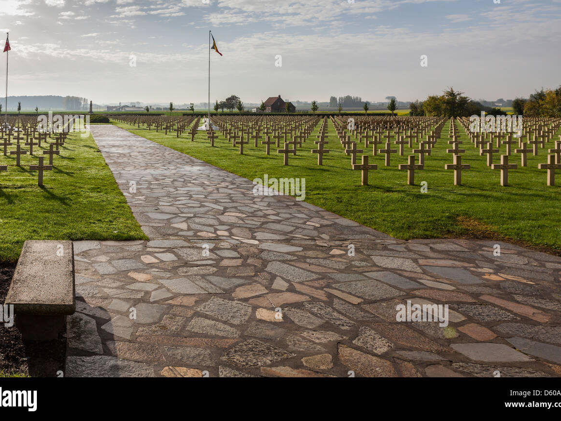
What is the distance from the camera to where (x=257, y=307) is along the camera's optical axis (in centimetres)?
398

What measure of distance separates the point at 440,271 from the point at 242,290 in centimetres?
221

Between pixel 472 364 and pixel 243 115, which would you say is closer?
pixel 472 364

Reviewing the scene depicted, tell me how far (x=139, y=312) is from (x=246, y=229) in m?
3.17

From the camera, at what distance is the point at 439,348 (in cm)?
327

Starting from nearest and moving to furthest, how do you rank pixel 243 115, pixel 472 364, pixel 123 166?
1. pixel 472 364
2. pixel 123 166
3. pixel 243 115

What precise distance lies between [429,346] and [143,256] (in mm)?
3394

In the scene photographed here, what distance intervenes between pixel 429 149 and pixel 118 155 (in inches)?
476

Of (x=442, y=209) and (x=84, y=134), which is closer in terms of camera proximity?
(x=442, y=209)

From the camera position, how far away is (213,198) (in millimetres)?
9293

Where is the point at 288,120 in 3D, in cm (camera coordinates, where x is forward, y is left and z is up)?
(4819, -78, 930)

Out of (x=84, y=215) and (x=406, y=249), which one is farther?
(x=84, y=215)

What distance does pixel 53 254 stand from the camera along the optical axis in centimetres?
409

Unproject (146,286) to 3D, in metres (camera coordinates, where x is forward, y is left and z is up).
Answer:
(4.40, 1.26, -0.72)

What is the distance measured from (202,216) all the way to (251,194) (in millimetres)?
2339

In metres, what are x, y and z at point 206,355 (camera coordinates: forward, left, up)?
(3.13, 0.50, -0.97)

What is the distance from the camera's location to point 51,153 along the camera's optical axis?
13331 mm

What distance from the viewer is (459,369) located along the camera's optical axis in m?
2.98

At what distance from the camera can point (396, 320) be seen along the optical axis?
3757mm

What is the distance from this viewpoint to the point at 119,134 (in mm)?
35275

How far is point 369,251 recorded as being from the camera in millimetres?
5859

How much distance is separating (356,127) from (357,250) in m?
30.3

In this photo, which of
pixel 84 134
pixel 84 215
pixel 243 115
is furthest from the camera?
pixel 243 115
